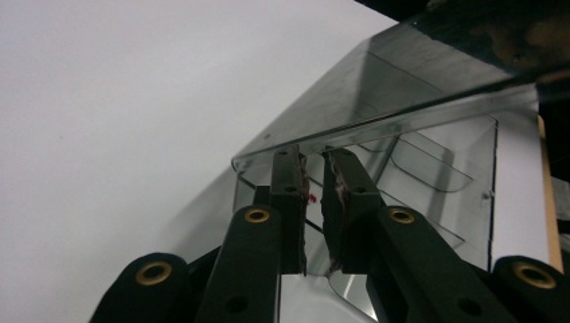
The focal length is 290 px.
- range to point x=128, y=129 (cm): 19.3
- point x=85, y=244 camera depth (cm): 14.2
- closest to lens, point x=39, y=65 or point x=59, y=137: point x=59, y=137
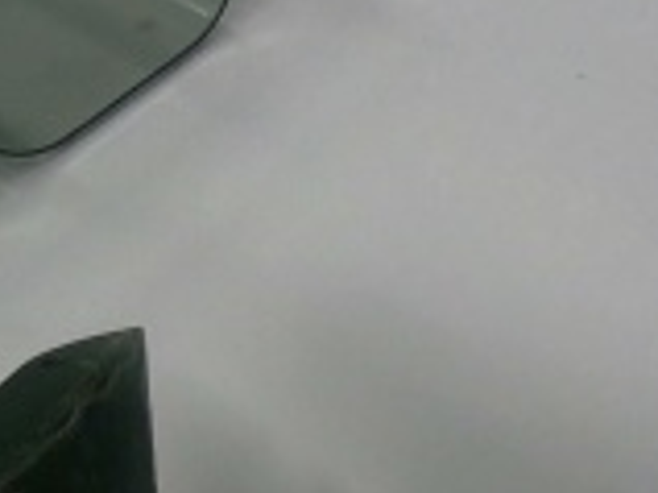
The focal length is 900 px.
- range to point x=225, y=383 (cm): 13.1
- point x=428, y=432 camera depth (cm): 12.4
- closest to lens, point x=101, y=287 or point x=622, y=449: point x=622, y=449
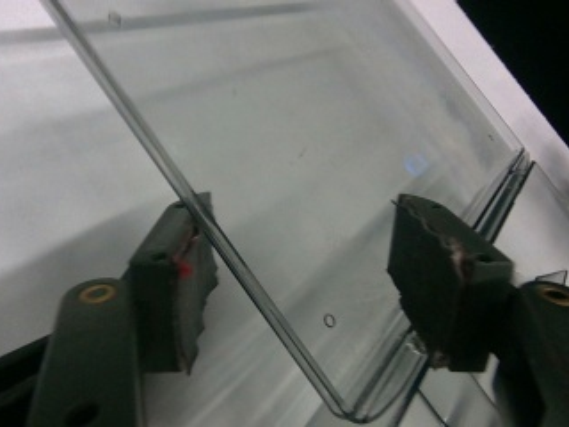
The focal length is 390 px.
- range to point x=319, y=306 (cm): 13.2
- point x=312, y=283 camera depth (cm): 13.4
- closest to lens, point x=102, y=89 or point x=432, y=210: point x=432, y=210
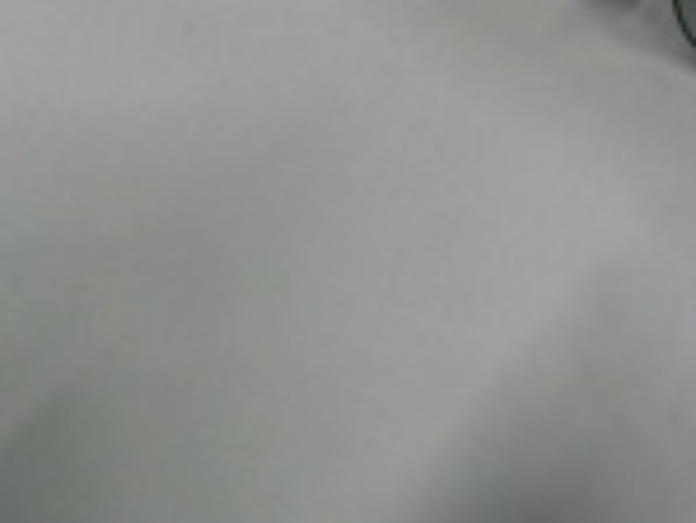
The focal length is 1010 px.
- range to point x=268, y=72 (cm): 14.4
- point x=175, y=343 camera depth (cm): 12.0
